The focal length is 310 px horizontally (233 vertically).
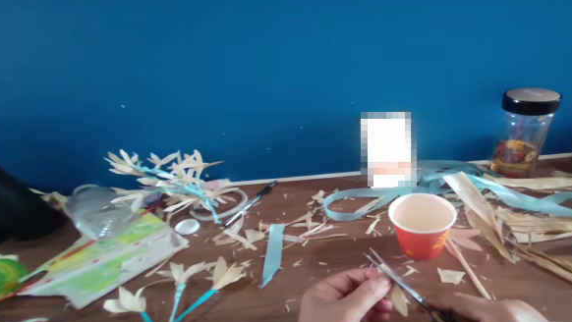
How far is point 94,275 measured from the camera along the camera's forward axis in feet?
1.507

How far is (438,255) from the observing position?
0.352 m

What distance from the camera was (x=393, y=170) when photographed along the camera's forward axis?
459 millimetres

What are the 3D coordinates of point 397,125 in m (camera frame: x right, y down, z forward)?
(0.174, -0.074, 0.454)

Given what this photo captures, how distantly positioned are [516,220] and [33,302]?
618 millimetres

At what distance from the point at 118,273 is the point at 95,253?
71mm

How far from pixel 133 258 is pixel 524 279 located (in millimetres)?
482

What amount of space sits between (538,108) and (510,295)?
0.986 feet

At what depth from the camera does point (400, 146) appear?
0.454 metres

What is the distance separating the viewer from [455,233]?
37.0 cm

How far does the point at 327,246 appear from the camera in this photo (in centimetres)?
41.3

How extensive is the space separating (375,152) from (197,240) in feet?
1.013

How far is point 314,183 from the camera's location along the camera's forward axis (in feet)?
1.780

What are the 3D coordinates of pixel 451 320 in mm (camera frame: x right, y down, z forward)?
(144, 186, 252)

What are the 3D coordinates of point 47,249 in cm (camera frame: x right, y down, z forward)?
(-34.8, 17.6, 57.0)

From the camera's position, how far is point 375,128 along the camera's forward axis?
0.461 meters

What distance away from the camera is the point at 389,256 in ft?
1.234
